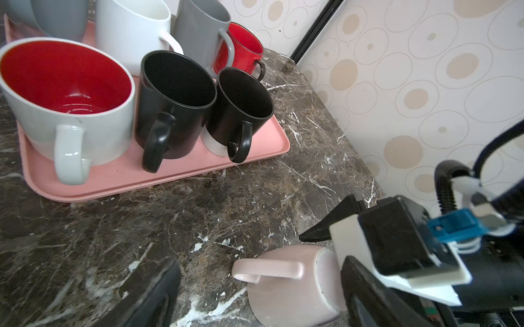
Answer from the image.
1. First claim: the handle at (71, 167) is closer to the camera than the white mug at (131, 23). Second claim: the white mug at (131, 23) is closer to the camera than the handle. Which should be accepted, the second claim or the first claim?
the first claim
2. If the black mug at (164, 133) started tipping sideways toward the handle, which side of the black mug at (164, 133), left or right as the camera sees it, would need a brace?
left
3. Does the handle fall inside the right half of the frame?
no
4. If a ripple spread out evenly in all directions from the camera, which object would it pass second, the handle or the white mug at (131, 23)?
the white mug
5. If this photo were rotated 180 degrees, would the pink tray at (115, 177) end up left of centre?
no
